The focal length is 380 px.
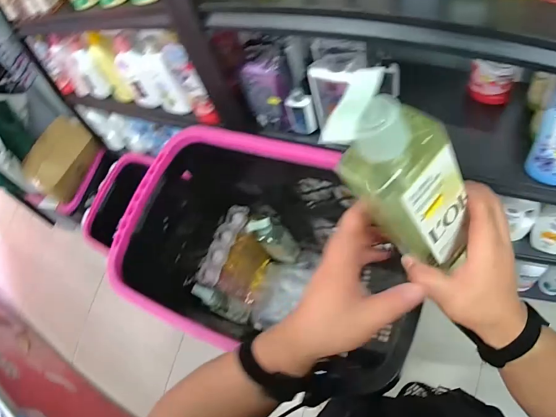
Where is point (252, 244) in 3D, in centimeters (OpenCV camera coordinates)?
(-6.7, 9.0, 96.2)

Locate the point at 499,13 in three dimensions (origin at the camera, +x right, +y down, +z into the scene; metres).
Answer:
(0.310, -0.283, 0.430)

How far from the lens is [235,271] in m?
0.905

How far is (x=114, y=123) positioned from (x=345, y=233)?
46.27 inches

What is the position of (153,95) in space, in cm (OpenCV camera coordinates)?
(-32.5, -26.3, 89.3)

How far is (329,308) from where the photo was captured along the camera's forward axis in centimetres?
30.1

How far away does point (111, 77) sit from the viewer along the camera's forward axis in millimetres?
936

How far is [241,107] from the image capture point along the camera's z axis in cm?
76.7

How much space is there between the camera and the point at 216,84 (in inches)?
29.00

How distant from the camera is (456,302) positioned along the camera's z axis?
293mm

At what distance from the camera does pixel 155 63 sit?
31.44 inches

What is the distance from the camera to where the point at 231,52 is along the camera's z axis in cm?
79.1

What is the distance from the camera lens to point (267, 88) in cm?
70.1
